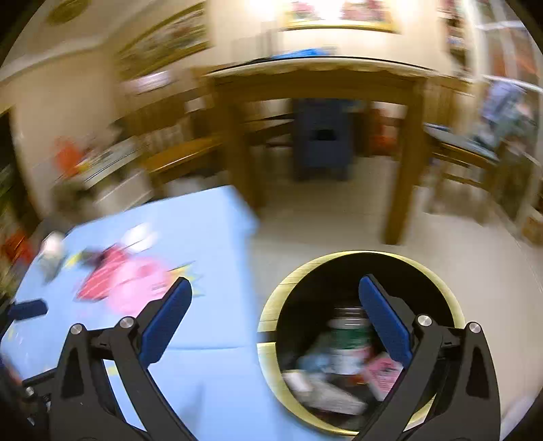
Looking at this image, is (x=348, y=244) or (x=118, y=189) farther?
(x=118, y=189)

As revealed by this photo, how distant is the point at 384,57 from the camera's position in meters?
1.38

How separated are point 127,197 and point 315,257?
135.4 cm

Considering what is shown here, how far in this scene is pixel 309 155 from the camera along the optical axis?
1.35 m

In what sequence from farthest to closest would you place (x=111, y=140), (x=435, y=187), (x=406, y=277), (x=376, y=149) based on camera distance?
(x=111, y=140), (x=376, y=149), (x=435, y=187), (x=406, y=277)

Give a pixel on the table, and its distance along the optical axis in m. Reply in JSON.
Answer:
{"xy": [204, 322], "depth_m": 0.189}

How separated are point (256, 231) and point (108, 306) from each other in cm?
89.5

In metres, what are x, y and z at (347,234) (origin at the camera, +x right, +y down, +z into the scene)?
(0.358, 0.076, 0.976)

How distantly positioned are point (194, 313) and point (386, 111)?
2176 millimetres

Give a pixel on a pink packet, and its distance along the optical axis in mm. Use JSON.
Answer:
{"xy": [381, 370], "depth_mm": 231}

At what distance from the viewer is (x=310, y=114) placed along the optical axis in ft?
4.01

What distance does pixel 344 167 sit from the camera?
136.7 cm

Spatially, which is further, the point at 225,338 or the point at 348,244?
the point at 348,244

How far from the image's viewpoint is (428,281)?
0.22m

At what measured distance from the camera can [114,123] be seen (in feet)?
7.99

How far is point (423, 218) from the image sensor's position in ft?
3.23

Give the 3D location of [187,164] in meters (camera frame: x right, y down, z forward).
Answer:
(-0.375, -0.238, 0.828)

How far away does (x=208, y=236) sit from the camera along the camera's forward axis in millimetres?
308

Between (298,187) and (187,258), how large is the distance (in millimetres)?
1205

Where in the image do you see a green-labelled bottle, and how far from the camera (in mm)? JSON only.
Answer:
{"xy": [349, 339], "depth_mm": 277}
